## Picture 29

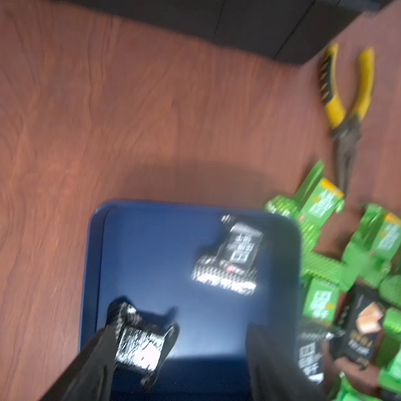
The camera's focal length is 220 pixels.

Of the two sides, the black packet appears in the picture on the right.
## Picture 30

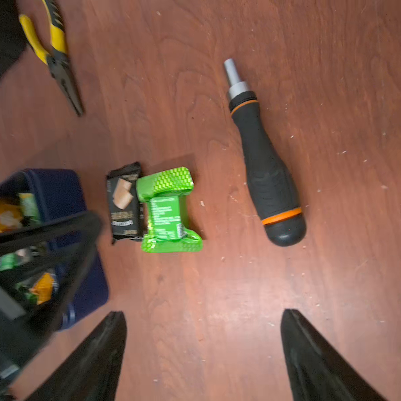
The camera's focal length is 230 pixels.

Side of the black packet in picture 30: left.
